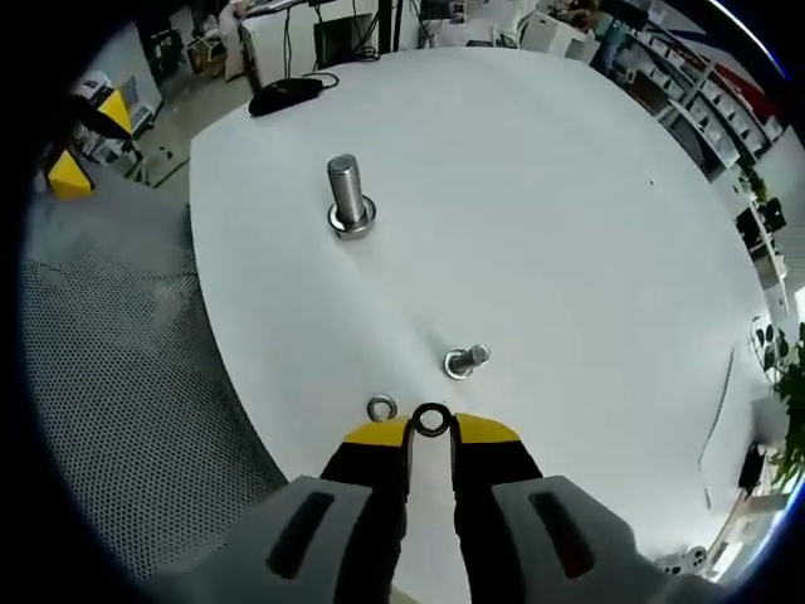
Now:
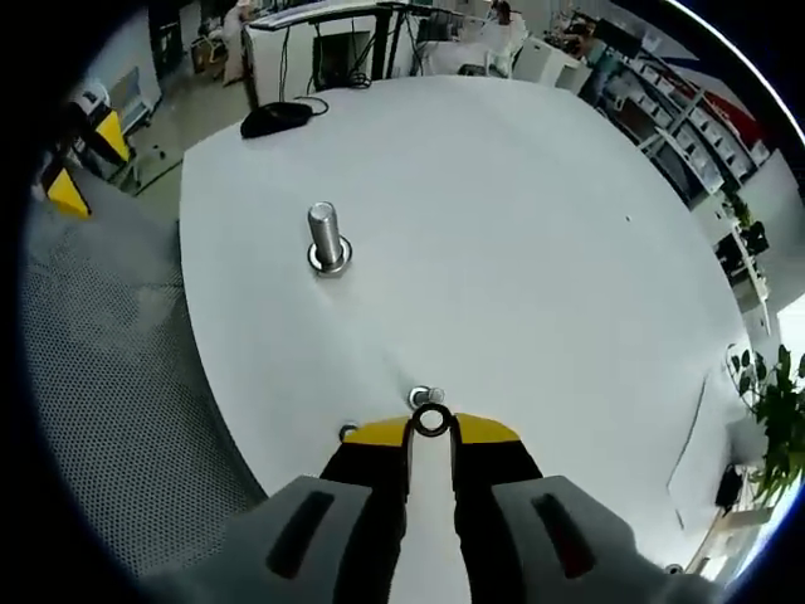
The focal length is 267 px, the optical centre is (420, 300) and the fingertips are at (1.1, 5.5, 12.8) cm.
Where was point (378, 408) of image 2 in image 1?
[409, 378]
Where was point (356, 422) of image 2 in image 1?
[386, 394]
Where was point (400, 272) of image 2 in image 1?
[427, 231]
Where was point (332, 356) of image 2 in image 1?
[357, 322]
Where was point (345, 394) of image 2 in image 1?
[371, 365]
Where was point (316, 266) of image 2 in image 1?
[337, 226]
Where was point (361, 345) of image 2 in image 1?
[388, 309]
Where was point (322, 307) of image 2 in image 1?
[345, 270]
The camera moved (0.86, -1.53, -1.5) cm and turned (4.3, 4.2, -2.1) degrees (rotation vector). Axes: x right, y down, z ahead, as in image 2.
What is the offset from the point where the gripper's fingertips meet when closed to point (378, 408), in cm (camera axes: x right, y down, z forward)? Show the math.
Same point in image 1: (409, 378)
Lens distortion: small
Corrected for the turn = (409, 378) rotated by (-4.3, -4.2, 2.1) degrees = (385, 400)
Parallax in y = 400 − 408 = -8 px, too small to triangulate
Depth ≈ 17.8 cm
Right of the camera ≈ -3.0 cm
Down from the camera ≈ 7.8 cm
Offset = (right, down, depth) − fingertips = (-3.0, 7.8, 17.8) − (1.1, 5.5, 12.8) = (-4.1, 2.3, 5.0) cm
If I closed now, would that point be between the fingertips? no
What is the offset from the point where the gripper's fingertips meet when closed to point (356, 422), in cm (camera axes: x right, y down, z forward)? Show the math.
Same point in image 1: (386, 394)
Lens distortion: small
Corrected for the turn = (386, 394) rotated by (-4.3, -4.2, 2.1) degrees = (361, 417)
Parallax in x = 361 − 356 = 5 px, too small to triangulate
Depth ≈ 17.1 cm
Right of the camera ≈ -4.5 cm
Down from the camera ≈ 8.7 cm
Offset = (right, down, depth) − fingertips = (-4.5, 8.7, 17.1) − (1.1, 5.5, 12.8) = (-5.6, 3.2, 4.3) cm
If I closed now, would that point be between the fingertips? no
